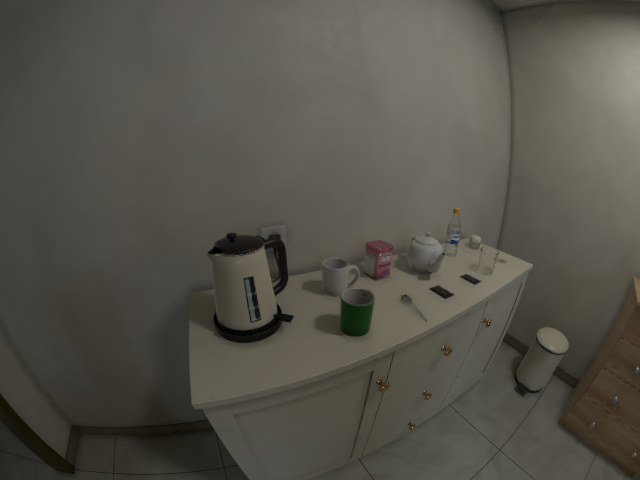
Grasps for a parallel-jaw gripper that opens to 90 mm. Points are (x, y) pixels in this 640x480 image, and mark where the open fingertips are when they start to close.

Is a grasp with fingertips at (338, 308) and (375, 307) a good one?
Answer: Yes

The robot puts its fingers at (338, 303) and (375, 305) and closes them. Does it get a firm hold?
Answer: Yes

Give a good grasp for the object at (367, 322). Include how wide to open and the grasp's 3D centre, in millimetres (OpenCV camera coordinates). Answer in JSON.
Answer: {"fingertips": [[338, 305], [375, 308]], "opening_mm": 90, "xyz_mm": [87, 158, 576]}

